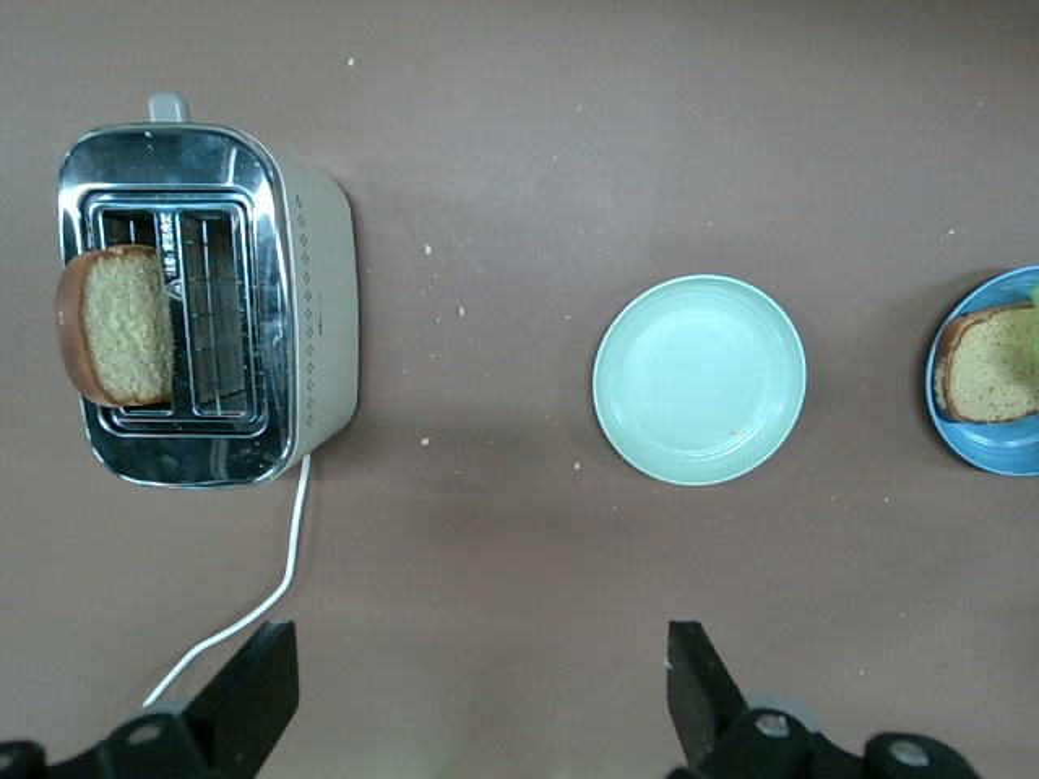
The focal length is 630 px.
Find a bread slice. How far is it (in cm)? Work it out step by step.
Location: (114, 304)
Endpoints: (106, 250), (123, 405)
Apparent size = √((123 − 106)² + (405 − 250)²) = 156 px
True size ≈ 9.9 cm
Depth = focal length × true size / apparent size = 630 × 9.9 / 156 = 40.0 cm
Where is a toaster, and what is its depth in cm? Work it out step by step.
Location: (250, 231)
Endpoints: (196, 124), (229, 486)
Apparent size = √((229 − 196)² + (486 − 124)²) = 364 px
True size ≈ 24.2 cm
Depth = focal length × true size / apparent size = 630 × 24.2 / 364 = 41.9 cm
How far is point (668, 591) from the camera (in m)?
0.64
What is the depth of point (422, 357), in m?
0.60
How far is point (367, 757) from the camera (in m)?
0.69
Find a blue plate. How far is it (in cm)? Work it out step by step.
Location: (698, 382)
Endpoints: (593, 380), (806, 380)
Apparent size = 806 − 593 = 213 px
True size ≈ 19.8 cm
Depth = focal length × true size / apparent size = 630 × 19.8 / 213 = 58.6 cm
